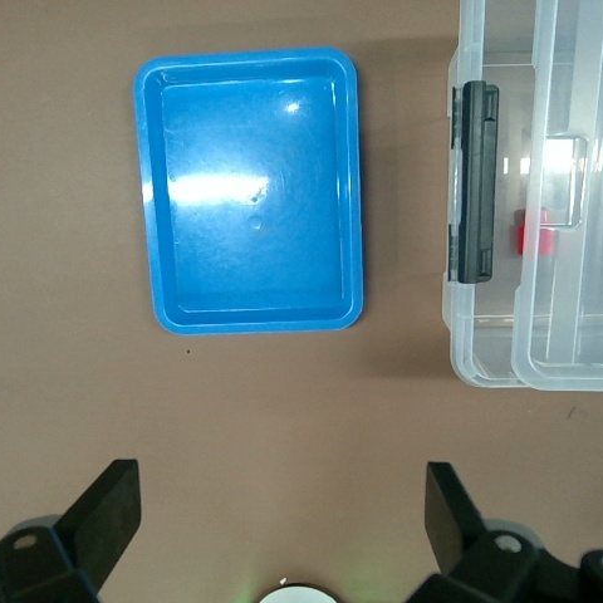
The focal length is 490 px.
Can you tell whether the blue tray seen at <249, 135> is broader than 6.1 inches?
Yes
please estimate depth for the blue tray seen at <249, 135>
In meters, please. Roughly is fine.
0.60 meters
